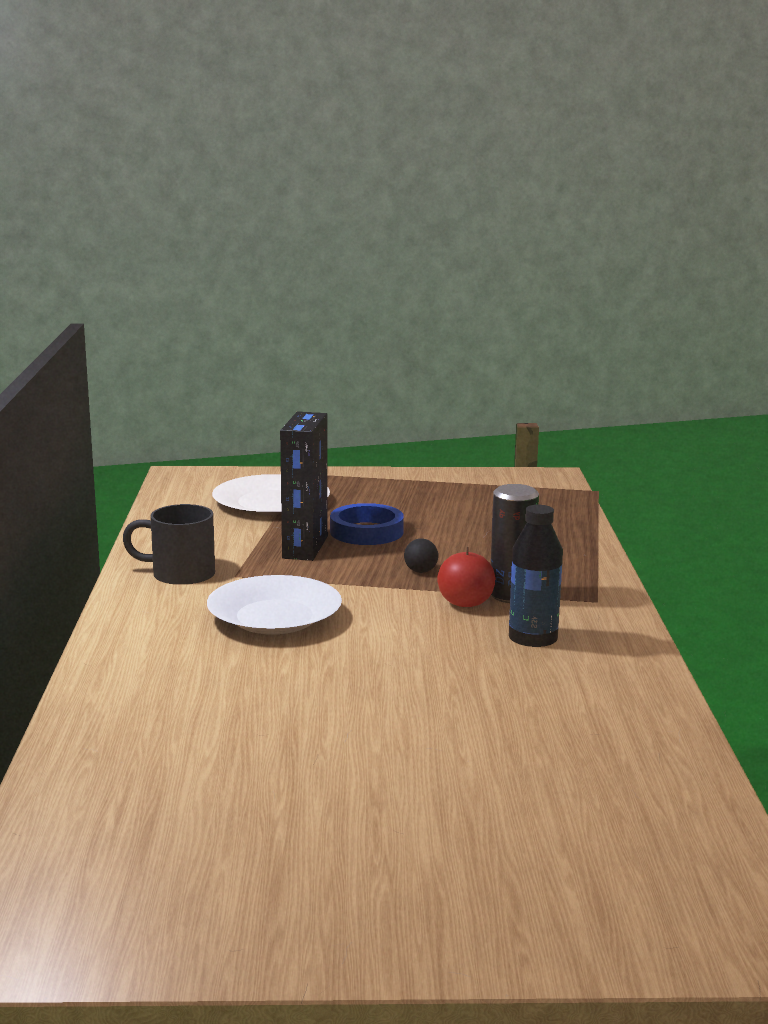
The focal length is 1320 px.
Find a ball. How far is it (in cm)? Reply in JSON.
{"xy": [421, 555], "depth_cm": 162.7}
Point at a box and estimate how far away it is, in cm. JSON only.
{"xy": [304, 485], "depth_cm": 165.3}
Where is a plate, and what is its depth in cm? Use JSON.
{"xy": [274, 603], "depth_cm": 154.7}
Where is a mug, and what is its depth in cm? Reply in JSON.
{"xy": [178, 543], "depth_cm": 159.0}
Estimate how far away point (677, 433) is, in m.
5.21
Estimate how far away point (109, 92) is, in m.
4.34
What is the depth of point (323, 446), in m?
1.70
